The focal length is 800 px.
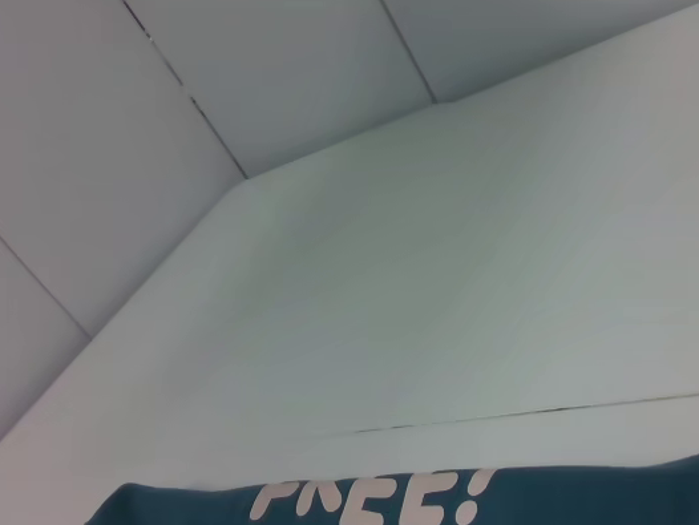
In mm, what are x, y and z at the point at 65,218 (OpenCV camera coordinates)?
(-366, -56, 1062)

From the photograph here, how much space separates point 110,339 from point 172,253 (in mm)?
204

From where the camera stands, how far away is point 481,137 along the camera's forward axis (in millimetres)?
854

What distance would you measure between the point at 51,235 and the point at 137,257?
127 millimetres

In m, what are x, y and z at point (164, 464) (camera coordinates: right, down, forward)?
(-0.150, 0.163, 0.656)

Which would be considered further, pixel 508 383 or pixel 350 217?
pixel 350 217

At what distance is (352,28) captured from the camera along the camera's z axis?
3.322ft

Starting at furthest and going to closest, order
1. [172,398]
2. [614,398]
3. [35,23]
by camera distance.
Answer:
[35,23]
[172,398]
[614,398]

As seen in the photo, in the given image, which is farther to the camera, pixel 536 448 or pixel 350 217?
pixel 350 217

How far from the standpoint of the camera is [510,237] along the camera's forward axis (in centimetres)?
63.9

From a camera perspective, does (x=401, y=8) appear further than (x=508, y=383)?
Yes

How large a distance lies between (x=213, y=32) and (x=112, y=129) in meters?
0.192

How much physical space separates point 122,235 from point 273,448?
622 millimetres

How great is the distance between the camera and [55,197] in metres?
1.054

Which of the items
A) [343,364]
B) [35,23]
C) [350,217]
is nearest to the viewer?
[343,364]

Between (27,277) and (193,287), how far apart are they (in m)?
0.207

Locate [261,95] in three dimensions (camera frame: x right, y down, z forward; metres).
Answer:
(-0.125, -0.238, 1.156)

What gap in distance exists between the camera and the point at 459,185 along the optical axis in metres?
0.784

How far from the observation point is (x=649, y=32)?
83.4 centimetres

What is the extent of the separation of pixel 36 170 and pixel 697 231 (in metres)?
0.816

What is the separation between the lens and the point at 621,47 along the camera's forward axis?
0.843m

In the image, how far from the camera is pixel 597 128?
717mm

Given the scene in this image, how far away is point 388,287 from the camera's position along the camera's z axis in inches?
27.15
